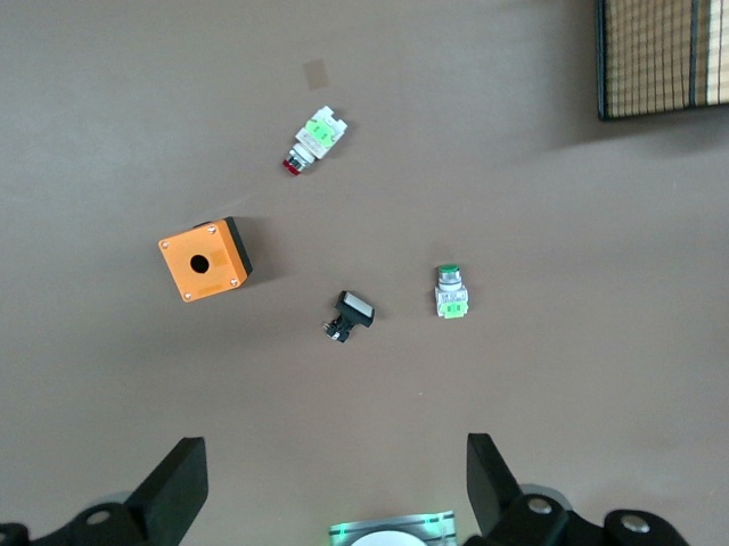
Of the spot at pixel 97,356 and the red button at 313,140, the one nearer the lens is the red button at 313,140.
